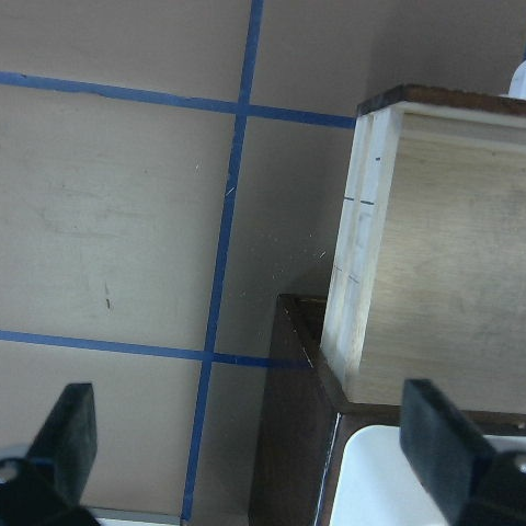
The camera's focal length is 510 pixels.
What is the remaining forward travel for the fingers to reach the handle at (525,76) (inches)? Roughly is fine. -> Something like 7 inches.
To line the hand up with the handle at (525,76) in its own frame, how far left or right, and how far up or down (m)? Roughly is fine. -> Go 0.17 metres to the right and 0.12 metres up.
